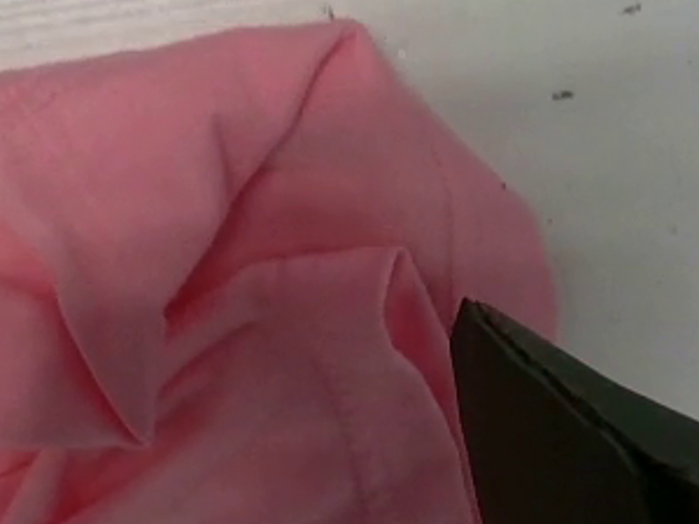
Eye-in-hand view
> Give the depth of the point at <164, 345> relative to the camera. I need it in metres. Just the number.
0.195
> Work out how far the point at <85, 259> is from the camera's viewpoint. I need it in metres. Just the number.
0.186
> Need to know the nearer one: the point at <553, 429> or the point at <553, 315>.
point at <553, 429>
> From where this photo was taken, how far away is the point at <82, 68> (metres)? Just the number.
0.183
> Find the real distance, not the image one, between the point at <553, 315> and the point at <553, 429>. I need it in metres. Just the number.
0.101
> Find the depth of the point at <693, 108>. I need it in metres. Just the number.
0.199
